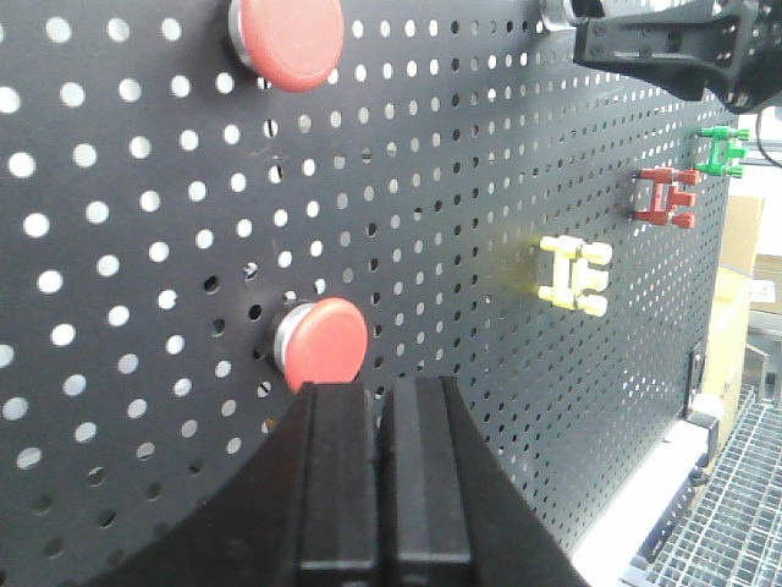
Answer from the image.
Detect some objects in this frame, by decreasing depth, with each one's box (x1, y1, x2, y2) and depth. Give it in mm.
- green plastic bracket: [696, 126, 750, 179]; 566 mm
- red plastic bracket: [634, 168, 701, 229]; 468 mm
- yellow plastic bracket: [538, 235, 612, 317]; 354 mm
- black perforated pegboard: [0, 0, 731, 587]; 311 mm
- red round button: [285, 298, 368, 393]; 219 mm
- red round button: [238, 0, 345, 92]; 186 mm

